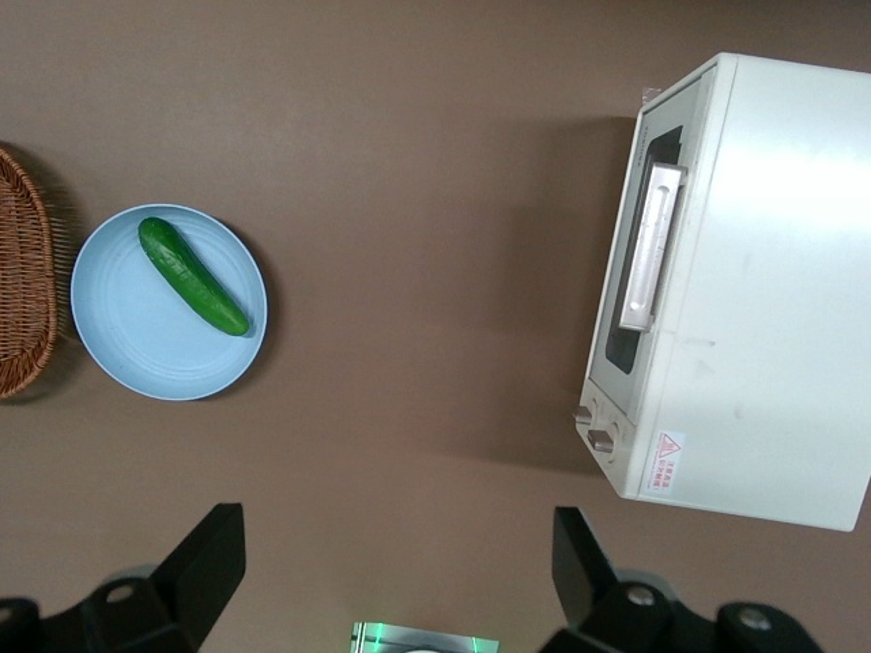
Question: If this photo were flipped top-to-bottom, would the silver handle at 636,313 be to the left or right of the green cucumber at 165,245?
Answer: Right

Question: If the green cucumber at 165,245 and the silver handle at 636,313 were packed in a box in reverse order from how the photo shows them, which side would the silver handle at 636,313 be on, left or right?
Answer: Left

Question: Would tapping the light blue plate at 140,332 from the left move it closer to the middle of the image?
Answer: Yes

